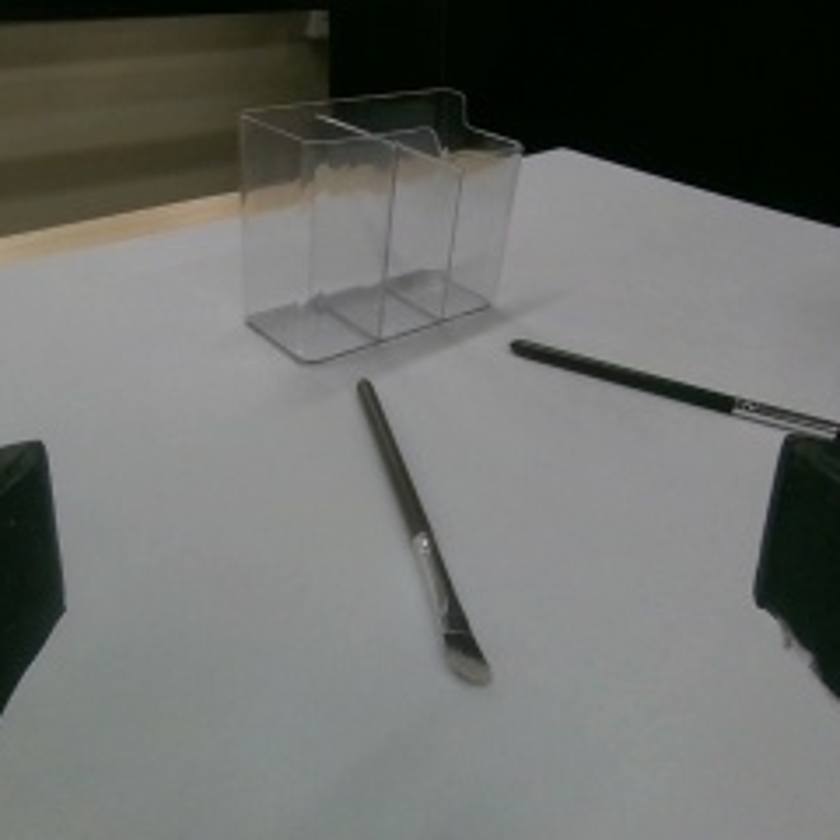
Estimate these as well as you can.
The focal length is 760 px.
1. would the organizer be more than 50 mm across
Yes or no?
Yes
2. Estimate the camera's range to the organizer. (in millimeters) Roughly is fine.
316 mm
